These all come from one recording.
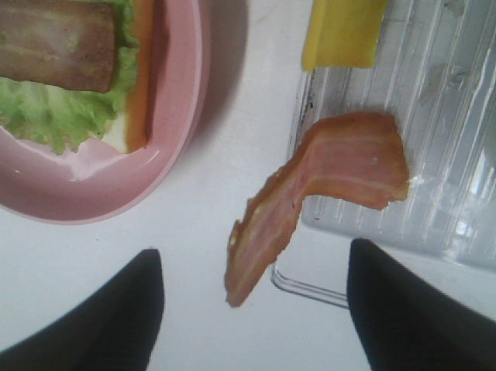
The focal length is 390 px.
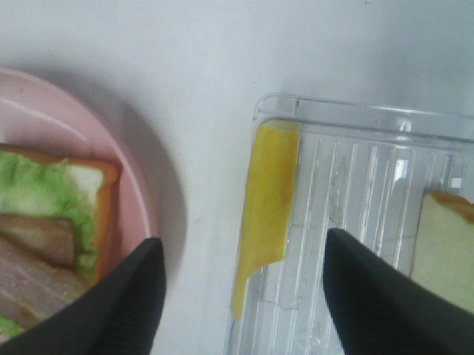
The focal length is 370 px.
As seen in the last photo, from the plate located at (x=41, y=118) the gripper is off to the right.
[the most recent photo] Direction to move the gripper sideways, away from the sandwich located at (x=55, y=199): right.
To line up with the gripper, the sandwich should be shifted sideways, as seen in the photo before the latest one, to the right.
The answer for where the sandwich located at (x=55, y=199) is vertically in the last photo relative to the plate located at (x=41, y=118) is down.
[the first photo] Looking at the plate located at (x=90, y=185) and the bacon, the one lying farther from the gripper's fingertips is the plate.
